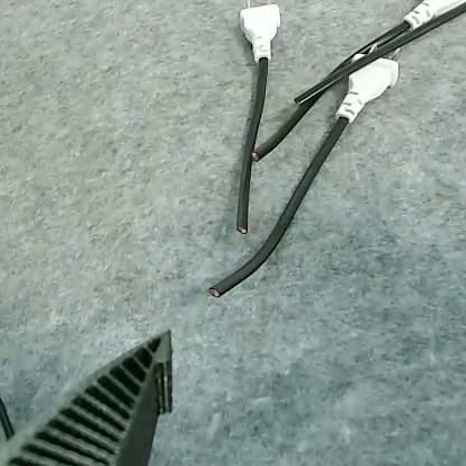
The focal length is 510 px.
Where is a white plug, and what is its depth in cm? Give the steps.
Position in the image: (260, 21)
Edge pixels: (244, 33), (276, 33)
Size in the image = 276 - 244 = 32 px
Actual size ≈ 1.8 cm
Distance from the camera = focal length × actual size / size in the image = 510 × 1.8 / 32 = 28.7 cm
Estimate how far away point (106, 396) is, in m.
0.103
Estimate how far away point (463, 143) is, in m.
0.235
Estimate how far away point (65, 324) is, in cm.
23.5
